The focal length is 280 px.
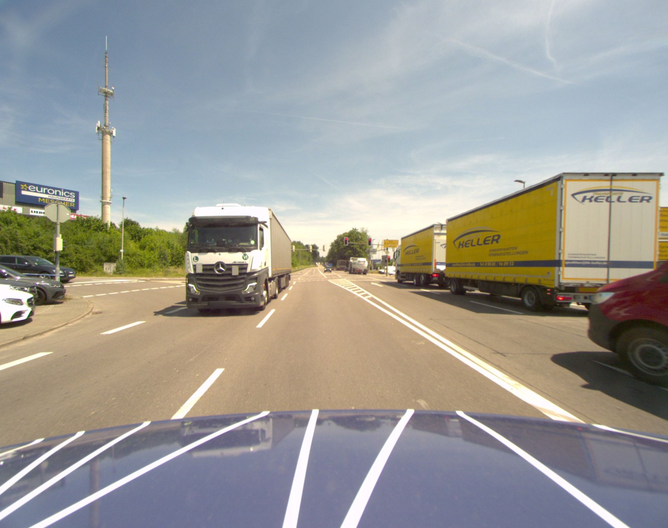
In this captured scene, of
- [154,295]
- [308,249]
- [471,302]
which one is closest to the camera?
[471,302]

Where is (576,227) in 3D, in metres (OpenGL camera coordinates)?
(6.43, 0.97, -8.01)

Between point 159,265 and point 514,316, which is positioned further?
point 159,265

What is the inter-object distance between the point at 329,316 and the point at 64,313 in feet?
31.5

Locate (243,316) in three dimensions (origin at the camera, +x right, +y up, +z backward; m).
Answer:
(-3.21, -1.83, -9.63)

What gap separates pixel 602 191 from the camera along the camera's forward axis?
7947mm

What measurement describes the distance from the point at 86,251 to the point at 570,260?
3684cm

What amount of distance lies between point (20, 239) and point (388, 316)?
107 ft

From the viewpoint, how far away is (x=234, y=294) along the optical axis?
343 inches

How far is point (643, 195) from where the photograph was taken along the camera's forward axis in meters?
7.97

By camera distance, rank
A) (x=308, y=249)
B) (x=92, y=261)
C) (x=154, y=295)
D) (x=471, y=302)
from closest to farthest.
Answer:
(x=471, y=302) → (x=154, y=295) → (x=92, y=261) → (x=308, y=249)

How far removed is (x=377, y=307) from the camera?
36.0 ft

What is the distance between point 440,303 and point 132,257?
115 feet

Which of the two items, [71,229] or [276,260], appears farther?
[71,229]

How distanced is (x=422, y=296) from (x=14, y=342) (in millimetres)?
14853

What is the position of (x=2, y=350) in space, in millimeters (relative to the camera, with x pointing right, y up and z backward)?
(-6953, -1804, -5367)

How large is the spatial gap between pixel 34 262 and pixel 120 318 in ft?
47.5

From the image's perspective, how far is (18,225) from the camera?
25653mm

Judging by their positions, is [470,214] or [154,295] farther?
[154,295]

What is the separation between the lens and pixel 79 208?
143ft

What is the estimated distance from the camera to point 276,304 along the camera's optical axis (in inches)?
493

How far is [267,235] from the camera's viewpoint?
10.9m

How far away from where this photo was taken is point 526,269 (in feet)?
31.2
